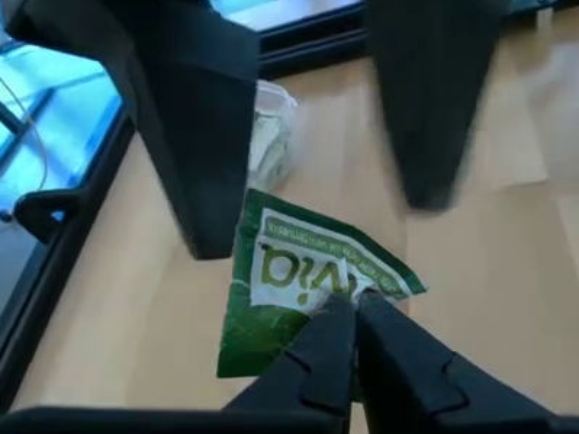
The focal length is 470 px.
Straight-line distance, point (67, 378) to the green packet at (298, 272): 0.300 m.
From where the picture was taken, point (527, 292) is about 0.265 m away.
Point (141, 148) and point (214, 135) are 0.400 m apart.
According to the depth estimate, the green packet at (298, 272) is 0.116 m from the camera.
